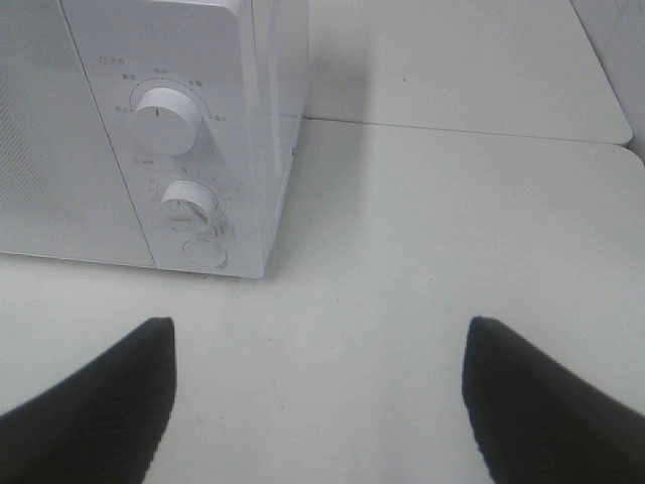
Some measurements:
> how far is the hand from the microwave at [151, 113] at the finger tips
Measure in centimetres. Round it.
21 centimetres.
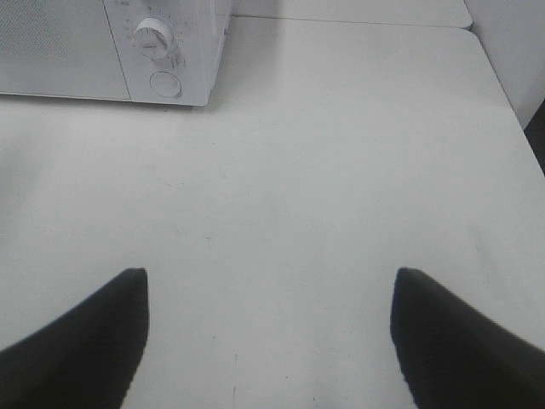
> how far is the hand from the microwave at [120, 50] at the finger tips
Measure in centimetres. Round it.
42 centimetres.
